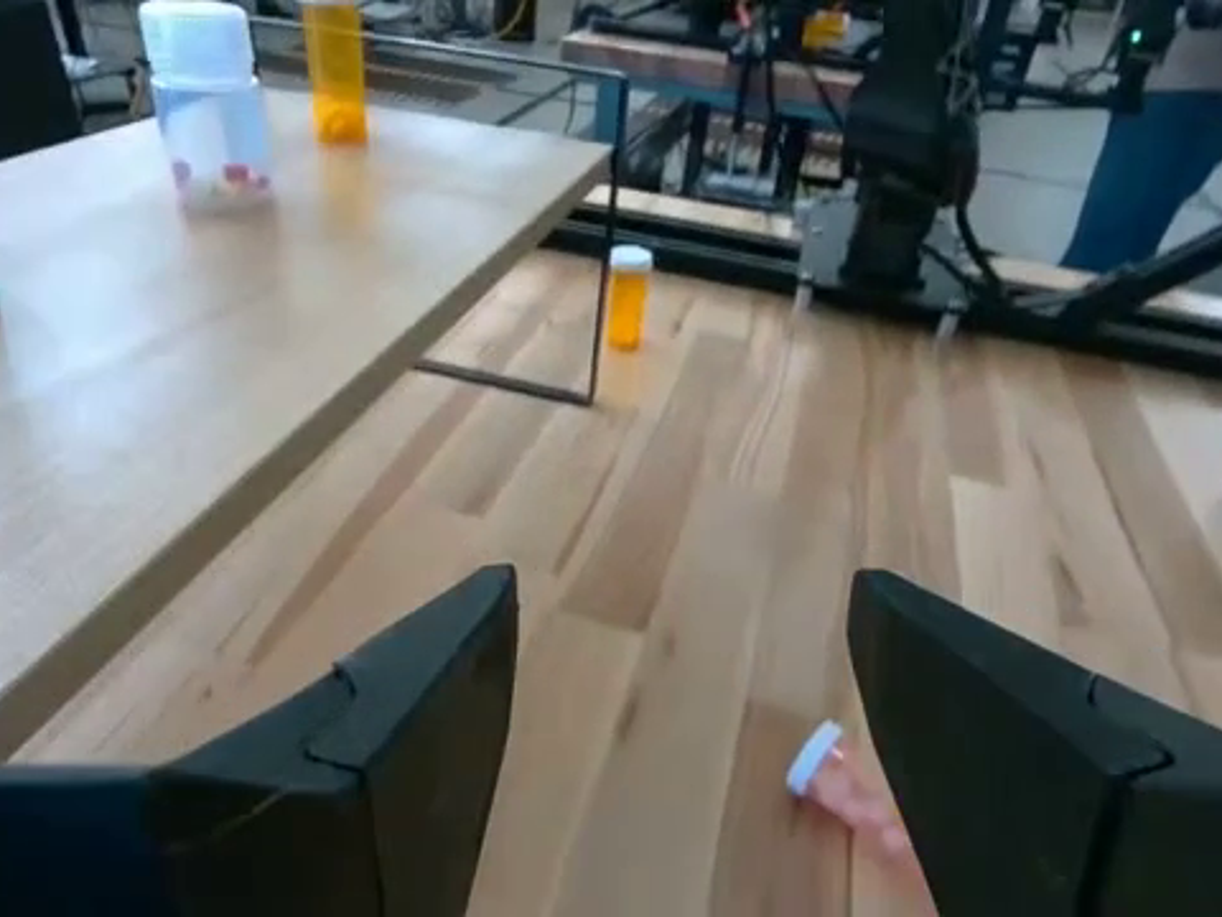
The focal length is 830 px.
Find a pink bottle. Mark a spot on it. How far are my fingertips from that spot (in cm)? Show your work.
Where the fingertips would meet: pixel (700, 609), depth ≈ 11.0 cm
Pink bottle: pixel (826, 778), depth ≈ 27.6 cm
Forward = object depth − fingertip depth = 27.6 − 11.0 = 16.6 cm
Right of the fingertips ≈ 5.8 cm
Down from the fingertips ≈ 8.6 cm
Straight-line distance = √(forward² + right² + down²) = √(16.6² + 5.8² + 8.6²) = 19.6 cm
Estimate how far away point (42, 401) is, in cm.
19.1
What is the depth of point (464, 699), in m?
0.079
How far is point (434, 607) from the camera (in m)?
0.090
